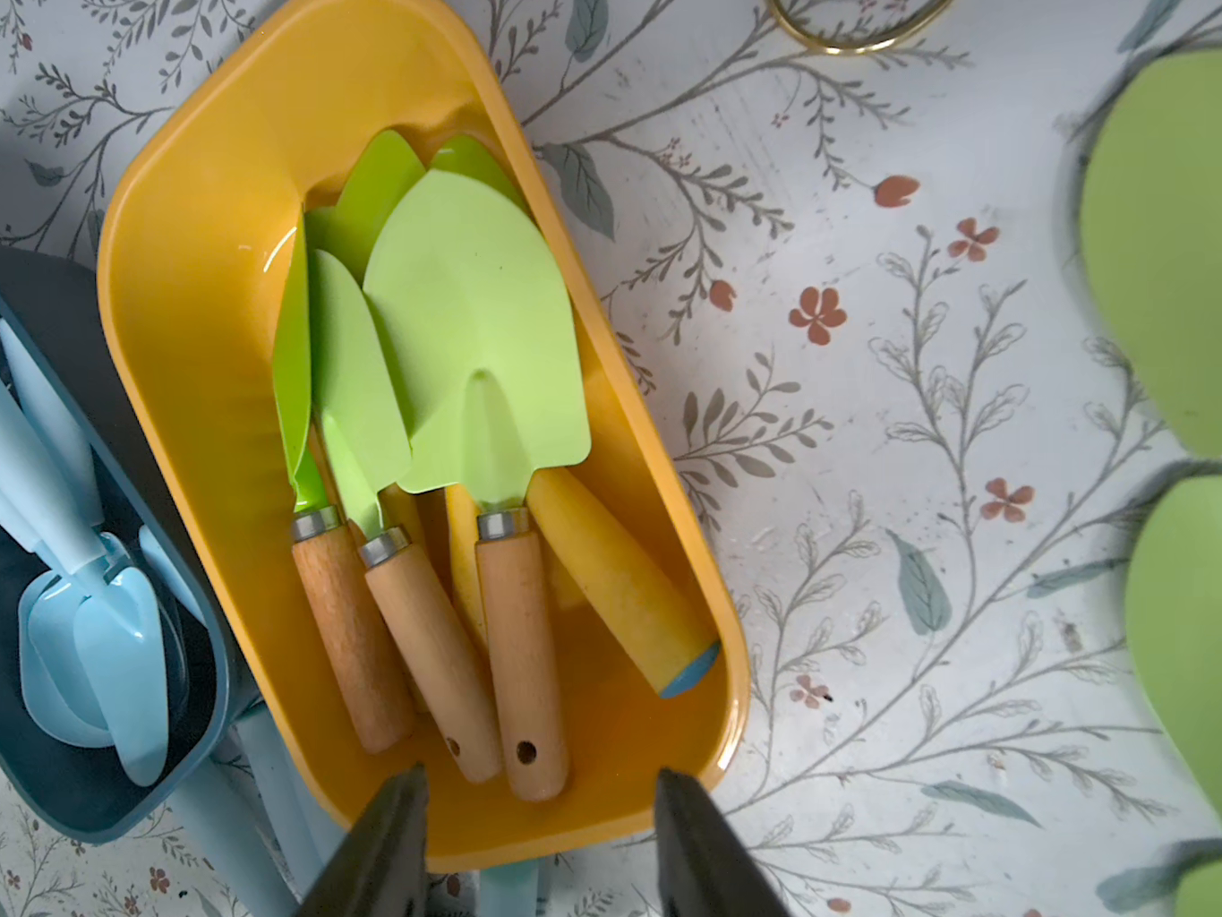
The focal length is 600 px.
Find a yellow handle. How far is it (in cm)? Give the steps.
Location: (666, 633)
Edge pixels: (543, 470), (700, 678)
Span in the image = √((700 - 543)² + (678 - 470)²) = 261 px
True span ≈ 7.7 cm
Depth = focal length × true span / span in the image = 600 × 7.7 / 261 = 17.7 cm
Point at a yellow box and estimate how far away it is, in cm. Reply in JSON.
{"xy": [362, 62], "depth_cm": 19.3}
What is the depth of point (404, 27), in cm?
17.3
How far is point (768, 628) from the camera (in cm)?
21.9
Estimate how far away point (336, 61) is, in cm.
19.0
